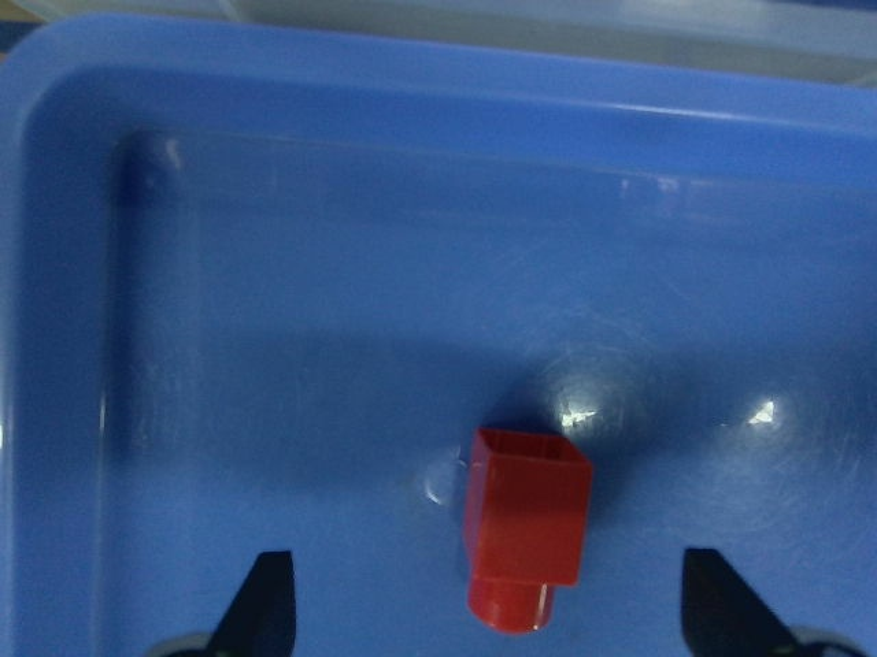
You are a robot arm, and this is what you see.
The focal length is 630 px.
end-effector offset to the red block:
1 cm to the right, 1 cm up, 3 cm forward
